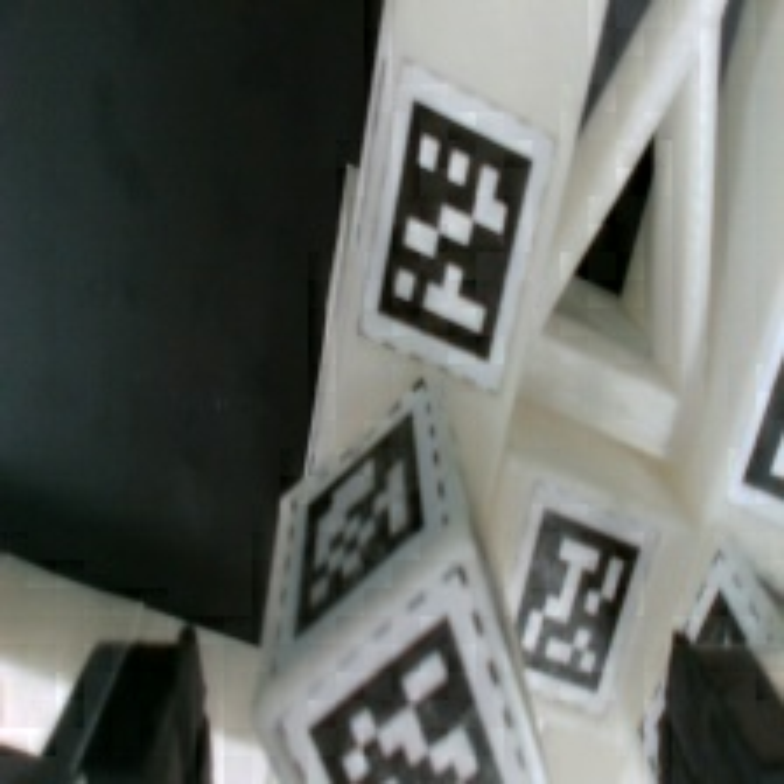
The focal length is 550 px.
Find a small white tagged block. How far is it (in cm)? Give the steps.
Pixel: (446, 246)
Edges: (365, 208), (529, 245)
Size in the image = sqrt((529 - 365)^2 + (245 - 208)^2) = 168 px
Actual size ≈ 2.6 cm
Distance = focal length * actual size / size in the image = 550 * 2.6 / 168 = 8.5 cm
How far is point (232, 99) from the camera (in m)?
0.18
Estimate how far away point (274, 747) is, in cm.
7.0
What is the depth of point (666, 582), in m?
0.11
